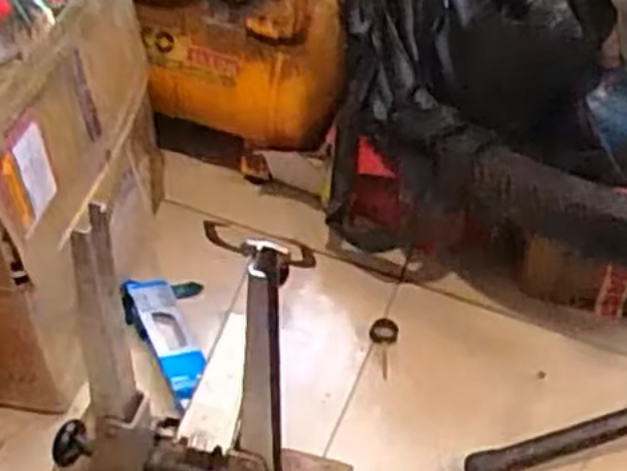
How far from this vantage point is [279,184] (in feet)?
5.036

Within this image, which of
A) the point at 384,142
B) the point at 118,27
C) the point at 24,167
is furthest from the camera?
the point at 384,142

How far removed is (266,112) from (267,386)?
0.568 metres

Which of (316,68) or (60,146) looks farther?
(316,68)

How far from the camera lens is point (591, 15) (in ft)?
3.974

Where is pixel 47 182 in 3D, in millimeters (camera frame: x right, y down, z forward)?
(-313, -64, 1085)

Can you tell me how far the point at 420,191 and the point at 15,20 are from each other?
629mm

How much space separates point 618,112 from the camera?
1.250 m

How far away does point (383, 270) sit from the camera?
144.0 centimetres

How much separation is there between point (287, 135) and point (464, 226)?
12.62 inches

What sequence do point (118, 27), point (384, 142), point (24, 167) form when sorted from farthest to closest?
point (384, 142), point (118, 27), point (24, 167)

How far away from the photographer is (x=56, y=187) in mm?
1106

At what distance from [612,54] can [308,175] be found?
1.722 feet

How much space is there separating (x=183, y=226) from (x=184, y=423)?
45.2 cm

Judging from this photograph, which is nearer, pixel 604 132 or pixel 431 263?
pixel 604 132

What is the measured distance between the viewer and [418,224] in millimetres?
1436

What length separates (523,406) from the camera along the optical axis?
129.6 cm

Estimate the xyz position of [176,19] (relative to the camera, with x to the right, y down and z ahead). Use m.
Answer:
(-0.208, -0.331, 1.370)

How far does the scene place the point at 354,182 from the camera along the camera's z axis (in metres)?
1.433

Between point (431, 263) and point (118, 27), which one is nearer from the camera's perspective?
point (118, 27)

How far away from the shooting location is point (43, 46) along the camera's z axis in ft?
3.523

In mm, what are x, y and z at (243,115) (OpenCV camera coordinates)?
(-110, -191, 1414)

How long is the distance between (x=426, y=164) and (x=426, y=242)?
0.176 metres
